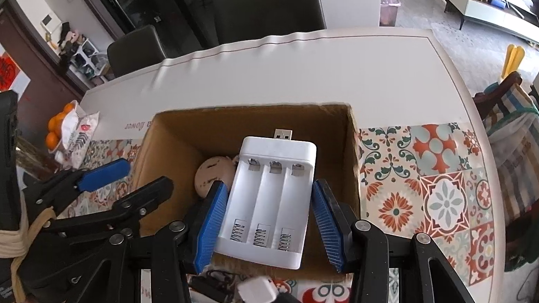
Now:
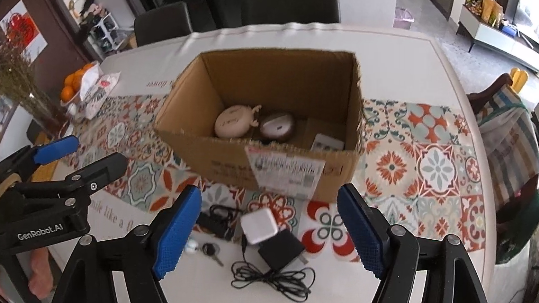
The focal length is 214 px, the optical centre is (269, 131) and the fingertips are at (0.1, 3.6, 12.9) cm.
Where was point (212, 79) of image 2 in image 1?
[179, 136]
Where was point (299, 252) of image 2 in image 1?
out of view
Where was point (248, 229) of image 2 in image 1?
[246, 297]
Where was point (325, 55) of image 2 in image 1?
[310, 109]
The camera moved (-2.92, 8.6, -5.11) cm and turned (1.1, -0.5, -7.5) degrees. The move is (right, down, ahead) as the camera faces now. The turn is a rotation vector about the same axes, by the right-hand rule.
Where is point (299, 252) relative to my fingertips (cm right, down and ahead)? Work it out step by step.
Match in image 1: out of view, so can't triangulate
Estimated depth ≈ 23.7 cm
Right of the camera ≈ 3.9 cm
Down from the camera ≈ 15.3 cm
Offset = (right, down, depth) - fingertips = (3.9, 15.3, 23.7) - (0.1, 3.6, 12.9) = (3.8, 11.7, 10.8) cm
If I closed now, would that point be between the fingertips? no
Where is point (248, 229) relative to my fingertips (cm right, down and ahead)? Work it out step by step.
Match in image 1: (246, 297)
Lens distortion: too large to triangulate
Estimated depth ≈ 26.8 cm
Right of the camera ≈ -2.8 cm
Down from the camera ≈ 13.3 cm
Offset = (right, down, depth) - fingertips = (-2.8, 13.3, 26.8) - (0.1, 3.6, 12.9) = (-2.9, 9.7, 13.9) cm
If I closed now, would that point be between the fingertips? no
